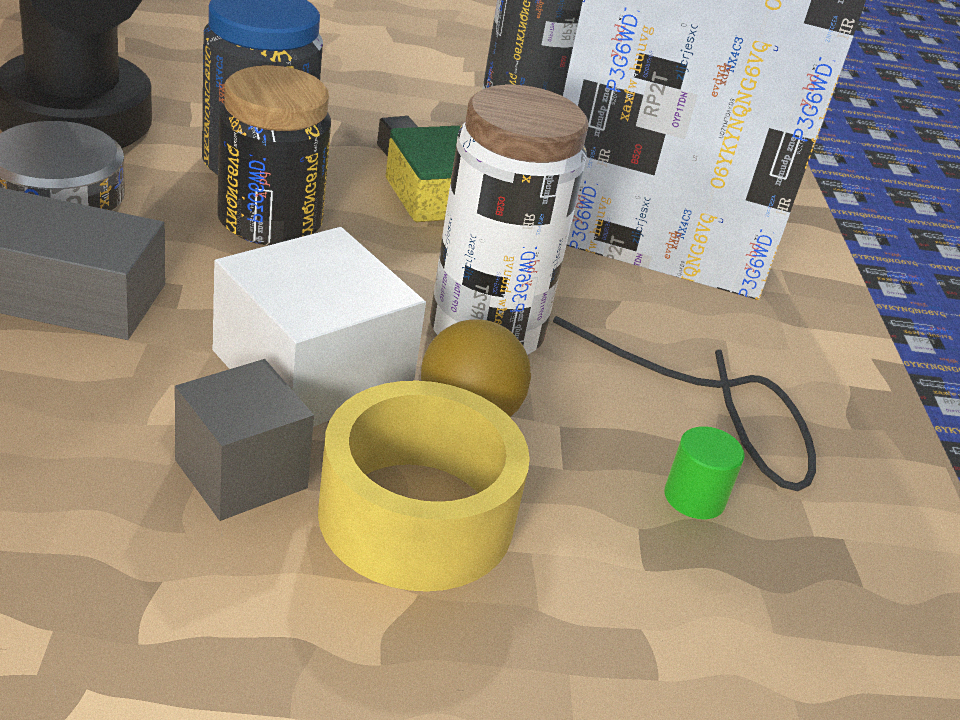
Depth of the jar at pixel (509,210) from the viewer? I need it in inches. Answer in JSON. Answer: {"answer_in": 25.2}
Tell me the distance between the camera and the ball at pixel (480,362). I need it in inches. Answer in JSON. Answer: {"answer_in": 24.3}
What distance separates the ball at pixel (480,362) from the jar at pixel (509,210)? I need it in inches. Answer in JSON. Answer: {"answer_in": 3.4}
Depth to the box at pixel (317,317), please. I need it in inches. Answer in JSON. Answer: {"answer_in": 24.1}
Report the point-to-point distance between the box at pixel (317,317) and the spot at (314,123). I need it in inches. Answer in JSON. Answer: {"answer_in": 6.8}
So how much further back is the spot at (314,123) than the spot at (445,525), then? I need it in inches. Answer in JSON. Answer: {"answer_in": 7.7}
What's the range from the camera to the spot at (513,338)? I need it in inches. Answer in JSON. Answer: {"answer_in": 25.1}
